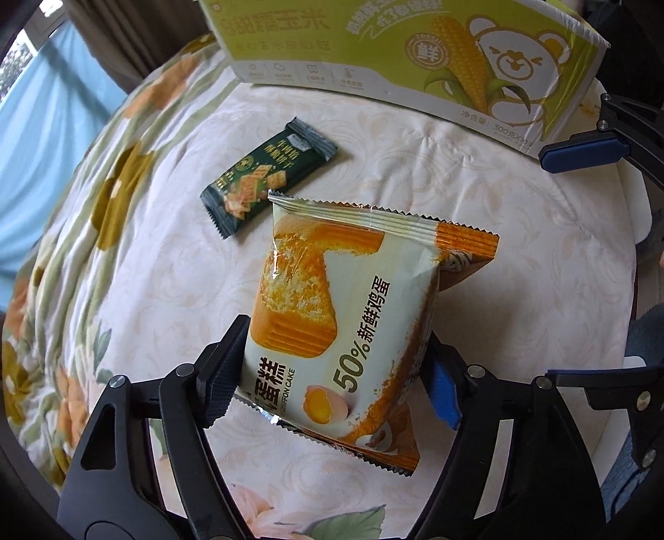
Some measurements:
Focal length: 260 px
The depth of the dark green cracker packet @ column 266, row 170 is 17.5 cm.
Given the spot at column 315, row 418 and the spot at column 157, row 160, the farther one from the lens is the spot at column 157, row 160.
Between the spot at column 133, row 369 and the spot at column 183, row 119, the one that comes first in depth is the spot at column 133, row 369.
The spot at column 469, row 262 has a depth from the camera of 7.5 cm.
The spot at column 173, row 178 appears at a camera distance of 21.4 cm.
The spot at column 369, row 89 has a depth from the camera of 18.2 cm.
